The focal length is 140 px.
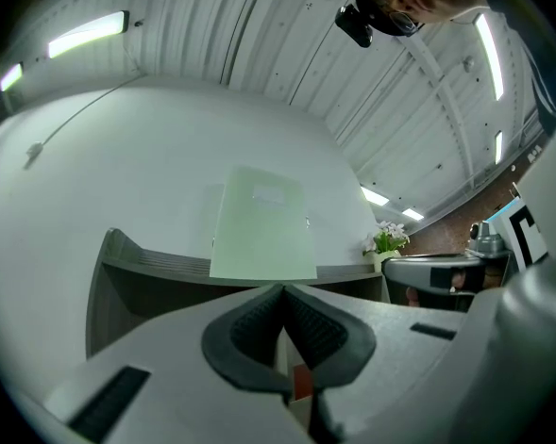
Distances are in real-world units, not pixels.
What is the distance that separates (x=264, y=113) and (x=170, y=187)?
2.903 ft

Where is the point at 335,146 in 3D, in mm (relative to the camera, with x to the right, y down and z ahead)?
(471, -623, 1031)

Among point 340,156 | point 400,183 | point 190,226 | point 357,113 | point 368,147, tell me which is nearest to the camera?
point 190,226

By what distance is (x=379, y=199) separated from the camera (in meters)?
2.17

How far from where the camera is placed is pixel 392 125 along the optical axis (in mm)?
1332

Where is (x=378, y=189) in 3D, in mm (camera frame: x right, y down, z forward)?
(2041, -669, 2487)

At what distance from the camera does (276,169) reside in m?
0.61

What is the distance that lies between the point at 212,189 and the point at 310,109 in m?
1.51

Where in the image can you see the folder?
[264, 225]

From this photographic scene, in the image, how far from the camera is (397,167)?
1.95m

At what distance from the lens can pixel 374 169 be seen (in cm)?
203.9

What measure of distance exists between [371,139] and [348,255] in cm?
192.5

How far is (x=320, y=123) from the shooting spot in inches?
48.92

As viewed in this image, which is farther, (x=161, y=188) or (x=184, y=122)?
(x=184, y=122)

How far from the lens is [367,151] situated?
5.690 ft

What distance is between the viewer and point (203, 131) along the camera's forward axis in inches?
22.33

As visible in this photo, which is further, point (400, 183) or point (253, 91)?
point (400, 183)

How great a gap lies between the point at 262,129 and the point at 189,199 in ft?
2.05
